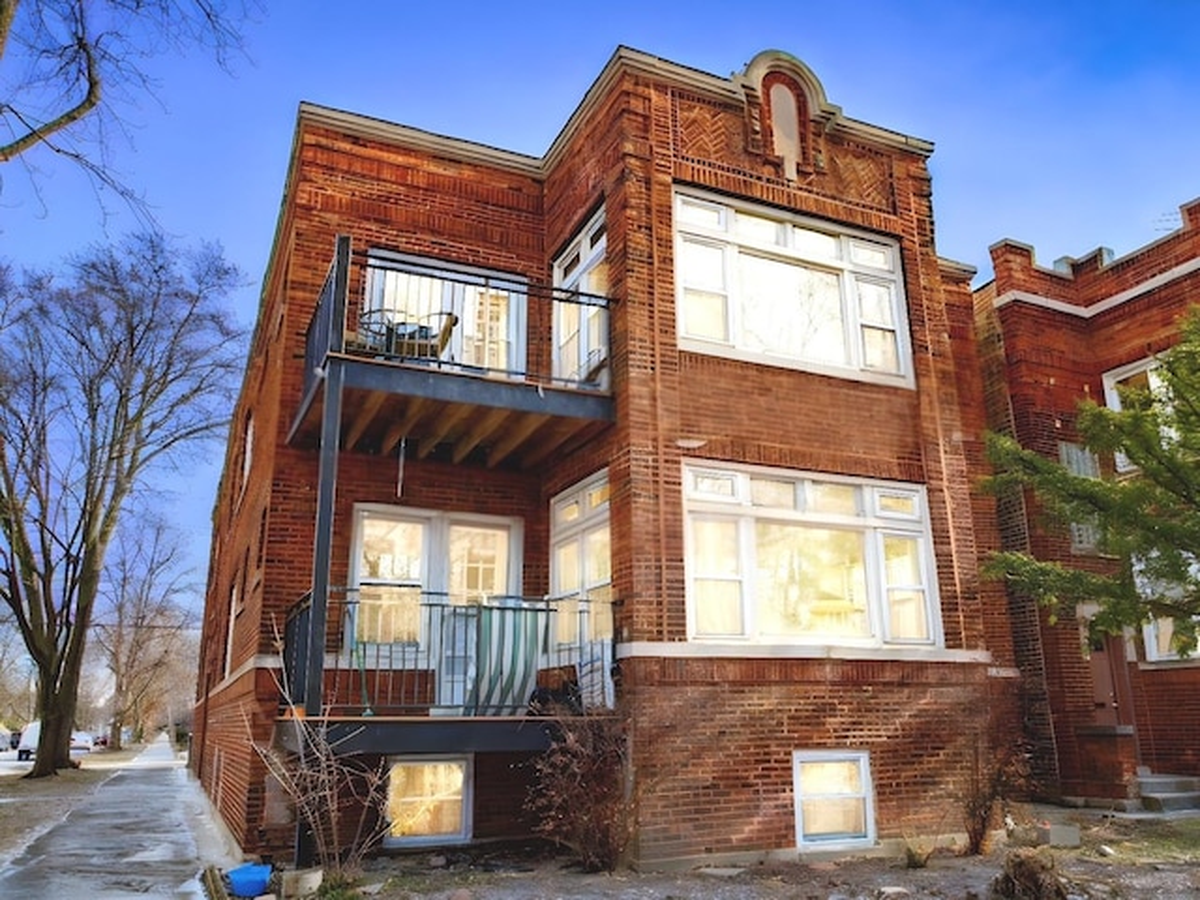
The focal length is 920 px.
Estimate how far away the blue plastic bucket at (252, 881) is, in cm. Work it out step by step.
Edges: (226, 877), (271, 877)
Actual span ~ 34.7 cm
Span in the image = 271 - 226 = 45 px
Distance from the camera = focal length * actual span / span in the image = 920 * 34.7 / 45 = 709.4 cm
